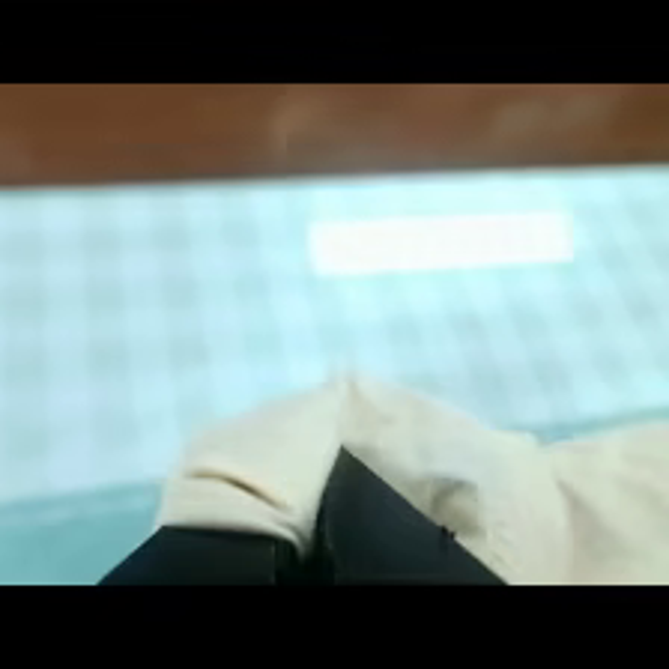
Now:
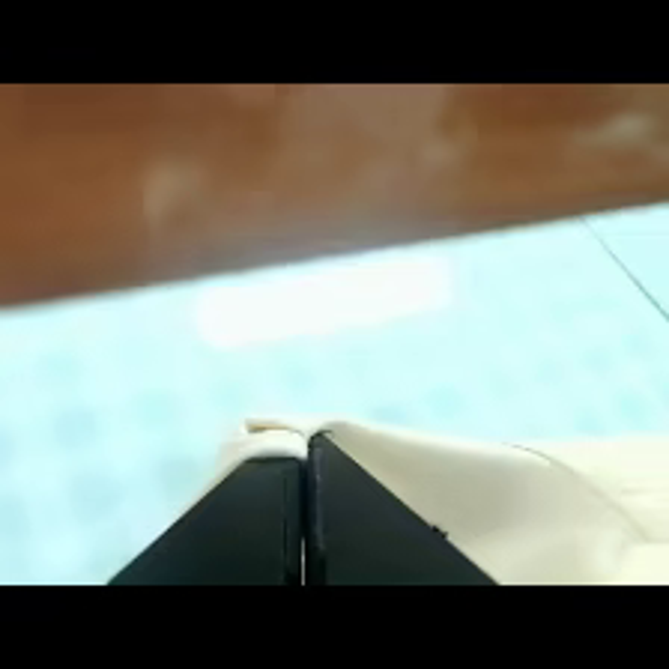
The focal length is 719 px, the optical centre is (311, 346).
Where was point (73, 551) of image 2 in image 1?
[183, 397]
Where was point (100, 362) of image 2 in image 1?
[227, 247]
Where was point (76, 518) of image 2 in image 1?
[189, 372]
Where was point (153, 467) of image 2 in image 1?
[260, 342]
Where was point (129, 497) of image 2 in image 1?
[236, 363]
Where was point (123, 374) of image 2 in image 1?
[246, 260]
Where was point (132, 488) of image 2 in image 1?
[240, 356]
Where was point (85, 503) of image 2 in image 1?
[198, 361]
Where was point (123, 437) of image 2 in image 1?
[239, 313]
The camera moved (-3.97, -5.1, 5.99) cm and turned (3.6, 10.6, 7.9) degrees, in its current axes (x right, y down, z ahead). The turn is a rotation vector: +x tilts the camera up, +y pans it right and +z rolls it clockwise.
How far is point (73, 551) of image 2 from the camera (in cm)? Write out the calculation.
In image 1: (183, 397)
Lens distortion: small
Without the rotation = (183, 397) rotated by (-3.6, -10.6, -7.9) degrees = (50, 474)
Shift in y = 474 - 551 = -77 px
Pixels from centre = 474 - 346 = 128 px
Depth = (focal length * move down - pixels from centre * move ahead) / shift = (719 * (-5.1) - 128 * 5.99) / (-77) = (-3666.9 - 766.72) / (-77) = -4433.62 / (-77) = 57.6 cm
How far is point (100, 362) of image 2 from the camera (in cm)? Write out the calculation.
In image 1: (227, 247)
Lens distortion: small
Without the rotation = (227, 247) rotated by (-3.6, -10.6, -7.9) degrees = (79, 312)
Shift in y = 312 - 362 = -50 px
Pixels from centre = 312 - 346 = -34 px
Depth = (focal length * move down - pixels from centre * move ahead) / shift = (719 * (-5.1) - (-34) * 5.99) / (-50) = (-3666.9 - (-203.66)) / (-50) = -3463.24 / (-50) = 69.3 cm
